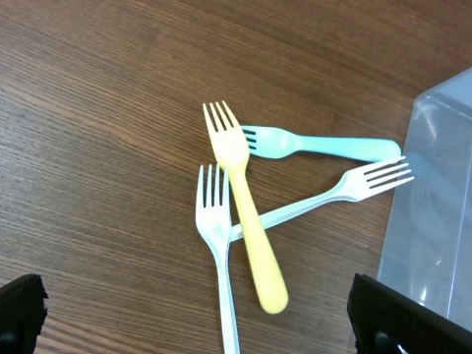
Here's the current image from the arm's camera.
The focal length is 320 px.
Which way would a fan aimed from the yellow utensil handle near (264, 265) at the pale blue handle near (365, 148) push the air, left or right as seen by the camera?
right
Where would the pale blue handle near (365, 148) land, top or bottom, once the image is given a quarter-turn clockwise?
bottom
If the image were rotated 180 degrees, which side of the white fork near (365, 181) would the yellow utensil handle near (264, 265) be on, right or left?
right
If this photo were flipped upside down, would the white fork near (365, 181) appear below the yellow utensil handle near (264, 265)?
yes
